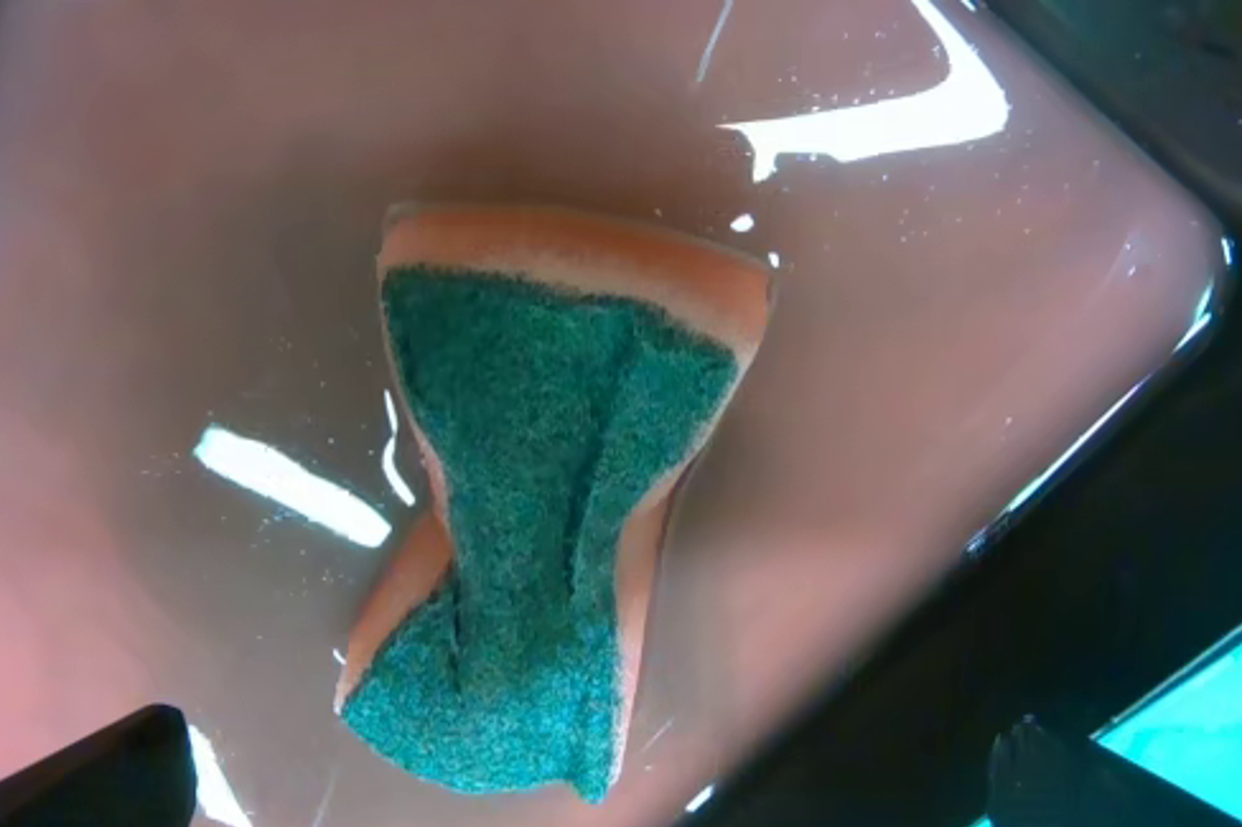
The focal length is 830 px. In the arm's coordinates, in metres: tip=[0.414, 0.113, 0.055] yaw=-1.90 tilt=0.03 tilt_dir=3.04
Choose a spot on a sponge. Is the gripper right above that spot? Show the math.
Sponge: at (573, 321)
Where the gripper would land: (589, 588)
Gap right in the picture ≈ -0.001 m
Gap up in the picture ≈ 0.041 m
Picture right, in the arm's axes = (cos(yaw), sin(yaw)) = (cos(-1.90), sin(-1.90)) = (-0.323, -0.946)
Picture up, in the arm's axes = (-sin(yaw), cos(yaw)) = (0.946, -0.323)
Move = gap right × picture right + gap up × picture up = -0.001 × (-0.323, -0.946) + 0.041 × (0.946, -0.323) = (0.039, -0.012) m
New position = tip + move = (0.414, 0.113) + (0.039, -0.012) = (0.453, 0.101) m
Length of the move = √(0.039² + (-0.012)²) = 0.041 m
Lined up (within 0.02 m)? 0.041 ≥ 0.02, so no
